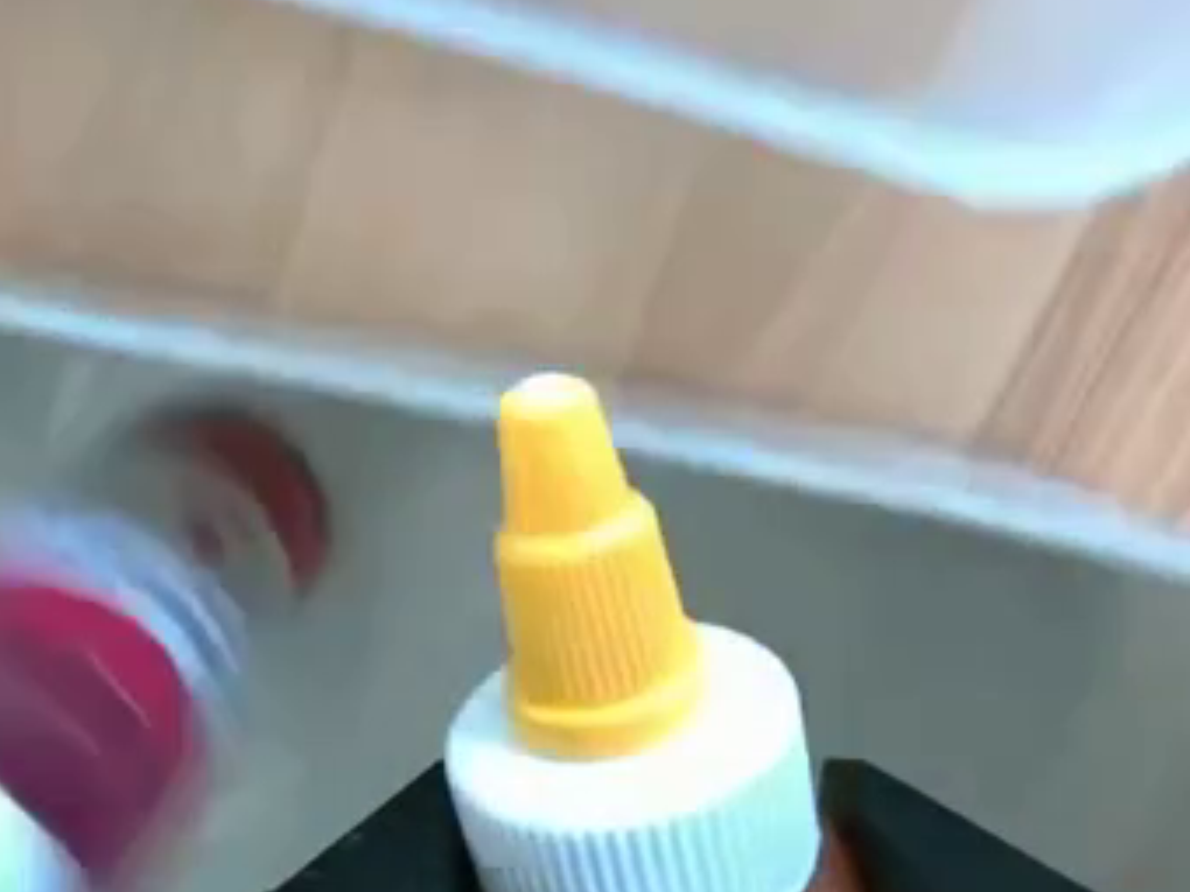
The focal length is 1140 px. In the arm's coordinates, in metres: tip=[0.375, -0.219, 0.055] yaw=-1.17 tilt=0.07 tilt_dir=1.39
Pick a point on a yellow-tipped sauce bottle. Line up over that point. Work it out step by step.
Yellow-tipped sauce bottle: at (631, 844)
Spot straight below the gripper: (643, 810)
Gap right in the image ≈ -0.002 m
Gap up in the image ≈ 0.013 m (measured parallel to the ground, though from here the point appears below the landing spot)
Image right, in the arm's axes = (cos(yaw), sin(yaw)) = (cos(-1.17), sin(-1.17)) = (0.390, -0.921)
Image up, in the arm's axes = (-sin(yaw), cos(yaw)) = (0.921, 0.390)
Move = gap right × image right + gap up × image up = -0.002 × (0.390, -0.921) + 0.013 × (0.921, 0.390) = (0.011, 0.007) m
Target = tip + move = (0.375, -0.219) + (0.011, 0.007) = (0.386, -0.212) m
Distance to move = √(0.011² + 0.007²) = 0.013 m
Lined up before moving (within 0.02 m)? 0.013 < 0.02, so yes
